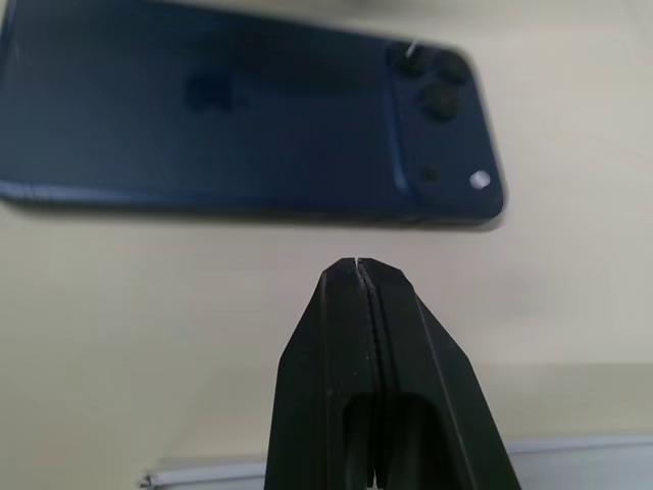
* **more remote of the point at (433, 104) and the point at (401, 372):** the point at (433, 104)
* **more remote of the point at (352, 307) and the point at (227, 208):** the point at (227, 208)
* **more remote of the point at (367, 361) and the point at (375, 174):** the point at (375, 174)
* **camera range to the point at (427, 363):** 6.2 cm
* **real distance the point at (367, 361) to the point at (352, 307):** 1.2 cm
